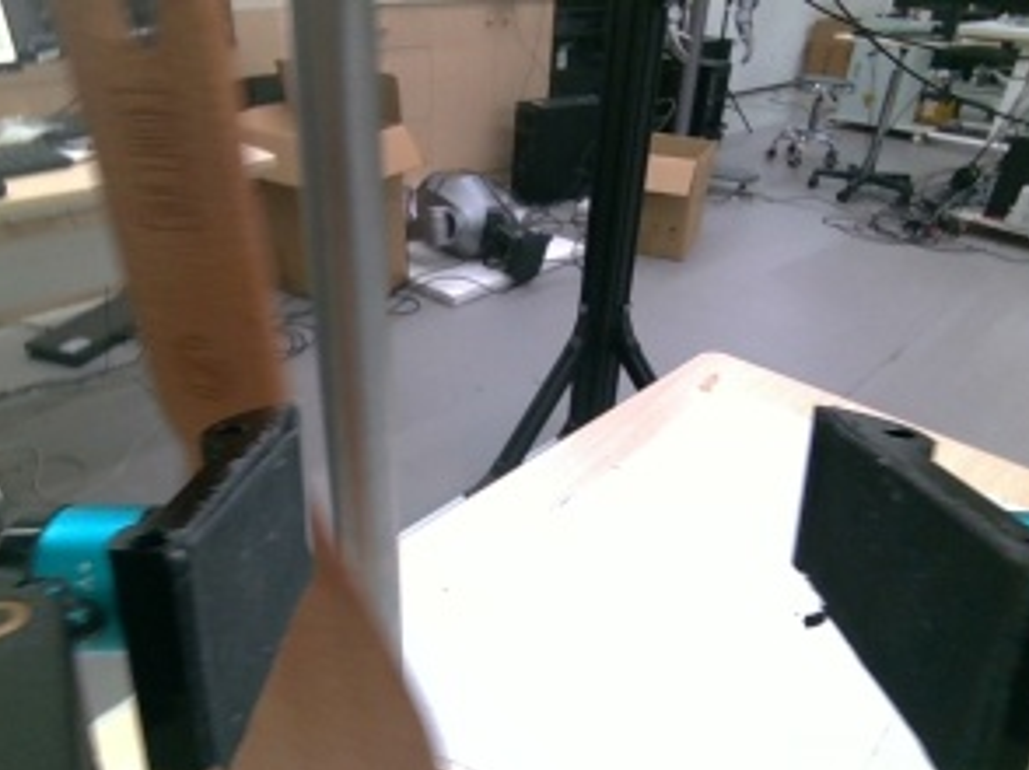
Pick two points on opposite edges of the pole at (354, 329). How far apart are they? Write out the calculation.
Actual size ≈ 1.8 cm
Opposite edges: (318, 332), (388, 328)
Size in pixels = √((388 − 318)² + (332 − 328)²) = 70 px
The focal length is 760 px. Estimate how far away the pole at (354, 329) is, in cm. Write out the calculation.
Distance from the camera = focal length × actual size / size in pixels = 760 × 1.8 / 70 = 19.5 cm
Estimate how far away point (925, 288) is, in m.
2.696
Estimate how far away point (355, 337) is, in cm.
19.2
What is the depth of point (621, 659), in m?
0.477
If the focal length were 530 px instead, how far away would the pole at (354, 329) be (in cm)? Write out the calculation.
Distance from the camera = focal length × actual size / size in pixels = 530 × 1.8 / 70 = 13.6 cm
